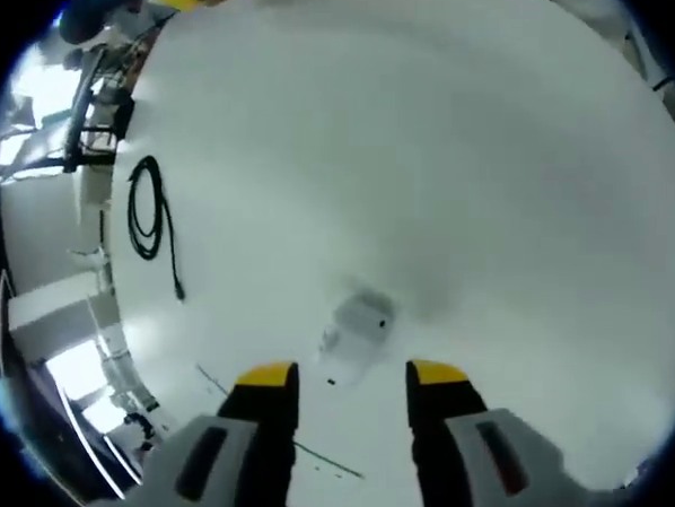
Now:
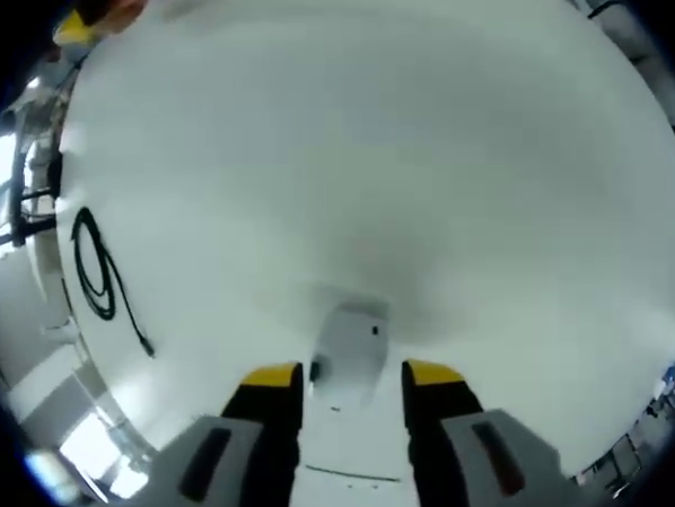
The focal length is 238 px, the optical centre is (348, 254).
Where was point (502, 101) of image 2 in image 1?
[538, 148]
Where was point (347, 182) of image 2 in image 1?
[386, 194]
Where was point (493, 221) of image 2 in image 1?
[505, 257]
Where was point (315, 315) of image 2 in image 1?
[334, 298]
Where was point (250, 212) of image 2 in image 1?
[301, 200]
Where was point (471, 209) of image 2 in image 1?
[487, 241]
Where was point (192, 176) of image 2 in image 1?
[257, 157]
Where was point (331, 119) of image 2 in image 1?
[384, 137]
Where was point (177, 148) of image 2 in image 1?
[248, 129]
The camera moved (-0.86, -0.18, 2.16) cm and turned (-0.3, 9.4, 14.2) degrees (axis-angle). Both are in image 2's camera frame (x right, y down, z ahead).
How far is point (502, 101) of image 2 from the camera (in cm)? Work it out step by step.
Same point in image 1: (538, 148)
Lens distortion: too large to triangulate
Depth by eye ≈ 9.0 cm
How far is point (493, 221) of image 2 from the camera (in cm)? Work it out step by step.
Same point in image 1: (505, 257)
Lens distortion: too large to triangulate
Depth by eye ≈ 11.0 cm
